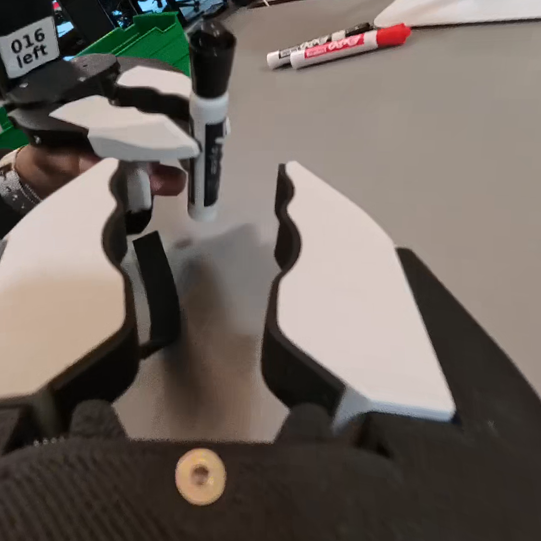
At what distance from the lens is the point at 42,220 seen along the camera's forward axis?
0.091 m

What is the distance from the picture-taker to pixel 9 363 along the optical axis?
0.215 ft

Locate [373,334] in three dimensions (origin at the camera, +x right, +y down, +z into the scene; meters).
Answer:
(0.017, 0.010, 0.081)

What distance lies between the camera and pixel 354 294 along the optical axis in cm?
8.7

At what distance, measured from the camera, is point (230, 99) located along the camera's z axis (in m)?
0.468

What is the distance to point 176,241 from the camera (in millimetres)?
328

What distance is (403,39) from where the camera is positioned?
38.1 centimetres

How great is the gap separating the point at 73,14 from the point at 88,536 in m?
0.962

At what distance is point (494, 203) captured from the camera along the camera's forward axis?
238 millimetres

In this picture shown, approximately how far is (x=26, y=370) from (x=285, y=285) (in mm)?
48

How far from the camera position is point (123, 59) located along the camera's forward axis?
24.3 centimetres

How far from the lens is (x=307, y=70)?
1.422 ft

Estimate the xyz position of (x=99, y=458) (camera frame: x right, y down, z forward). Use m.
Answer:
(-0.022, 0.023, 0.055)

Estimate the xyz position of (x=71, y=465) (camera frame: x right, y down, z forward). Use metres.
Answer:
(-0.025, 0.023, 0.054)
